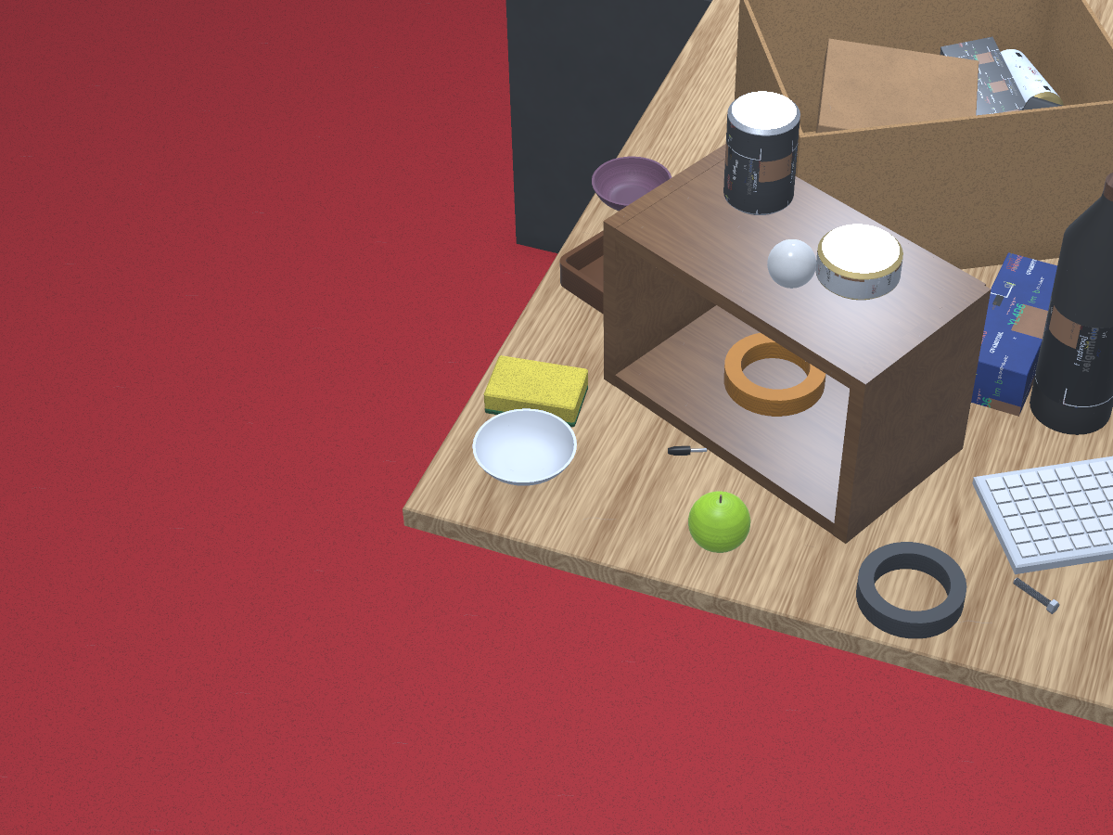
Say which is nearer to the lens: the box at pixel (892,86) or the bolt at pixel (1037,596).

The bolt

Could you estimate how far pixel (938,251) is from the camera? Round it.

8 feet

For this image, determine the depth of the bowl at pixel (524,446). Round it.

7 feet

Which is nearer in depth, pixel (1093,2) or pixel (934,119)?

Pixel (934,119)

